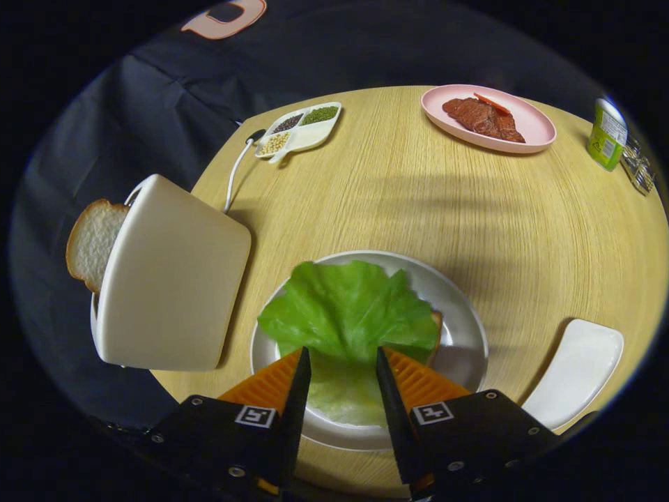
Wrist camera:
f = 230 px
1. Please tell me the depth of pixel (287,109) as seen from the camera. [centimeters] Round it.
46 centimeters.
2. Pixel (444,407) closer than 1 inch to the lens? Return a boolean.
False
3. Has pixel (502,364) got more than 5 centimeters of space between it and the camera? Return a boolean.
True
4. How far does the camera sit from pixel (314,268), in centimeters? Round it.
18 centimeters.
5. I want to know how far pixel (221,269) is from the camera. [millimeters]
227 millimeters.
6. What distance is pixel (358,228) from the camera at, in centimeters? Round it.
23 centimeters.
